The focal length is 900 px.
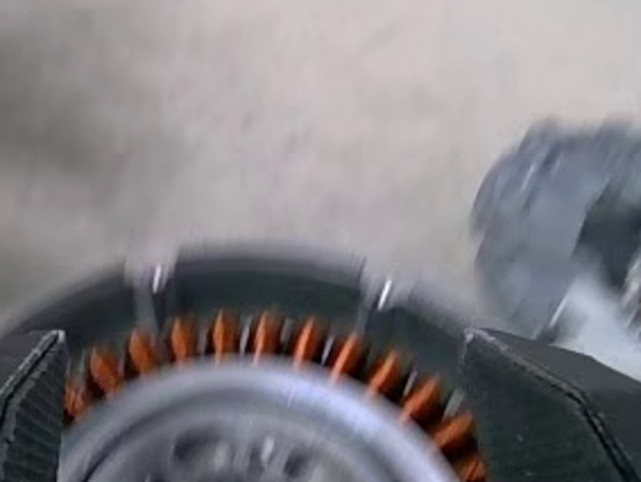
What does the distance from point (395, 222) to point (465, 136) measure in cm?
2.8

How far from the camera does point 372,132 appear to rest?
0.584ft

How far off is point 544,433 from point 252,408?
42 mm

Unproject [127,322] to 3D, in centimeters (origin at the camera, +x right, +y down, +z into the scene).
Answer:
(-2.6, 1.1, 11.9)

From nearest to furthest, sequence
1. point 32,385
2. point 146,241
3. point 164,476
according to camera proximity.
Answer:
1. point 32,385
2. point 164,476
3. point 146,241

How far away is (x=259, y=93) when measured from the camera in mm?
184

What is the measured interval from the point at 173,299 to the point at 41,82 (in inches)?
3.21

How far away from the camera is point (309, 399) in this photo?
0.378 ft

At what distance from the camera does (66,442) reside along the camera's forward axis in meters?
0.109

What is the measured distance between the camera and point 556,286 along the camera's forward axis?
5.00 inches

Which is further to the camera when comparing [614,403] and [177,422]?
[177,422]

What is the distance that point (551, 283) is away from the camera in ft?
0.417

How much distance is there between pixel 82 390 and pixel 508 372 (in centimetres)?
5.4

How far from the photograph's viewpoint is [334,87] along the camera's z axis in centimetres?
18.7

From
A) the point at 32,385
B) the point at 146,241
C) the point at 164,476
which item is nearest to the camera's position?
the point at 32,385

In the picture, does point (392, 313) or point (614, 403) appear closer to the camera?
point (614, 403)

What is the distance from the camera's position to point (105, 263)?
15.0 cm

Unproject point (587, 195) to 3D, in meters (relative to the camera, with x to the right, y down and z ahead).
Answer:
(0.039, -0.007, 0.142)

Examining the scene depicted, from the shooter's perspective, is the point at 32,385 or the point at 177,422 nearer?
the point at 32,385

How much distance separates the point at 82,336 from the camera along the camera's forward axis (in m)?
0.119

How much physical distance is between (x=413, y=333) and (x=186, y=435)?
0.033m

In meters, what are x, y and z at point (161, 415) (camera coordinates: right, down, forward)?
(-0.020, 0.022, 0.113)
